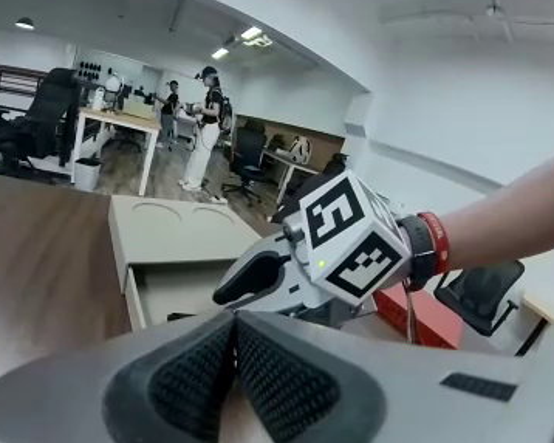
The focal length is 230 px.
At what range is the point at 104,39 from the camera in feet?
10.73

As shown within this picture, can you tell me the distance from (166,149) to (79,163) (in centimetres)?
303.6

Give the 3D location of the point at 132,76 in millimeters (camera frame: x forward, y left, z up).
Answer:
(4057, 3218, 3339)

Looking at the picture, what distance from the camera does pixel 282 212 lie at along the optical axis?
187.0cm

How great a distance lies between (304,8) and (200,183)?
7.919ft

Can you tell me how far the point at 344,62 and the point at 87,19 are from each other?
538.2 cm

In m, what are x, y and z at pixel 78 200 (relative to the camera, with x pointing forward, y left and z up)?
(0.340, 0.372, 0.033)

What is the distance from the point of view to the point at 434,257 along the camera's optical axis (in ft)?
0.76

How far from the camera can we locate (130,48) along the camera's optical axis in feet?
12.02

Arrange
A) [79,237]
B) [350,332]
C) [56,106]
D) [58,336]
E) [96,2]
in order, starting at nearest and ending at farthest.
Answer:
[58,336]
[79,237]
[350,332]
[56,106]
[96,2]

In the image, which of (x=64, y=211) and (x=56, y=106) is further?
(x=56, y=106)

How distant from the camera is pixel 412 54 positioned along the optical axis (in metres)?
2.50

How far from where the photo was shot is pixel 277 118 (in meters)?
4.96

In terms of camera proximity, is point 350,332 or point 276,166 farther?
point 276,166

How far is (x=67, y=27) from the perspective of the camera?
8.794 ft

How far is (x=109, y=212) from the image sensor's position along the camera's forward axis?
0.33 meters

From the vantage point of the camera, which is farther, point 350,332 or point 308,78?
point 308,78

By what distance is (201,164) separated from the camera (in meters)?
2.75

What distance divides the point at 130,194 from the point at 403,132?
3237 millimetres

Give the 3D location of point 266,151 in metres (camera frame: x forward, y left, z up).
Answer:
(4.207, 0.164, 1.307)

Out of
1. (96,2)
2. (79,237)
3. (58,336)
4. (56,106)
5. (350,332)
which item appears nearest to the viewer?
(58,336)

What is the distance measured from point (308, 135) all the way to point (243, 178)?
1.79m

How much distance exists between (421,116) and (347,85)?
4.983 ft
